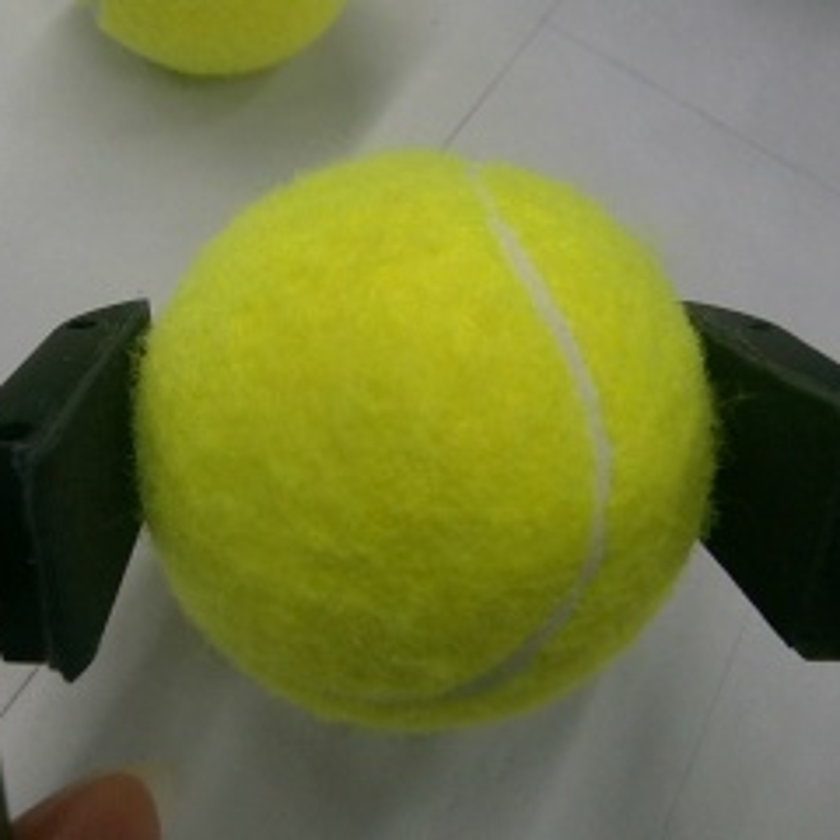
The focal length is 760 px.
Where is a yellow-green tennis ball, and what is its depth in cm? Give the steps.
Pixel: (204, 36)
Endpoints: (113, 38), (316, 38)
Apparent size = 316 − 113 = 203 px
Real size ≈ 3.6 cm
Distance = focal length × real size / apparent size = 760 × 3.6 / 203 = 13.5 cm
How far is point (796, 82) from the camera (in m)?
0.184
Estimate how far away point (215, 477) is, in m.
0.080
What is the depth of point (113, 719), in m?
0.108
